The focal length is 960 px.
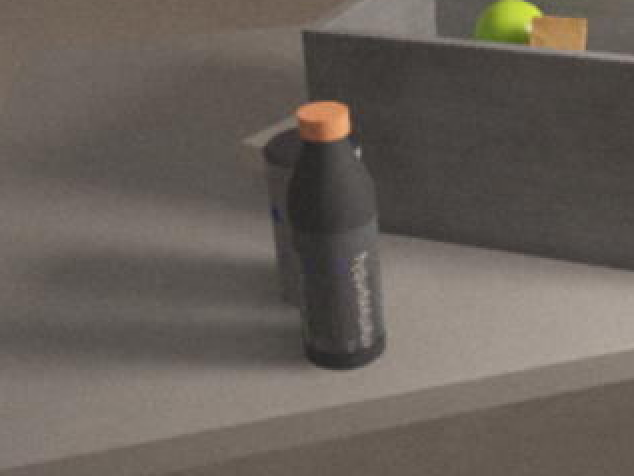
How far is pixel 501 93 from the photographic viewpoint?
69.0 cm

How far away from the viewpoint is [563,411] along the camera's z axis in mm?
1641

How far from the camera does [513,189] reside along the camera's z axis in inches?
28.52

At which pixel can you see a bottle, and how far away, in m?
[335, 245], 0.602 m

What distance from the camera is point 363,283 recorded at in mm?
621

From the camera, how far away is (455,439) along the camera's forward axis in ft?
5.312

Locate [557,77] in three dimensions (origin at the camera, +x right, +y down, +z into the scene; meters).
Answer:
(0.169, -0.114, 0.663)

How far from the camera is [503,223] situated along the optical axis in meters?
0.744

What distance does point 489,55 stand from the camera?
67.9cm

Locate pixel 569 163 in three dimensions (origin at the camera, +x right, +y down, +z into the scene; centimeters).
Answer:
(18.5, -5.5, 69.1)

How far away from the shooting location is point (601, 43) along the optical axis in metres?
0.885
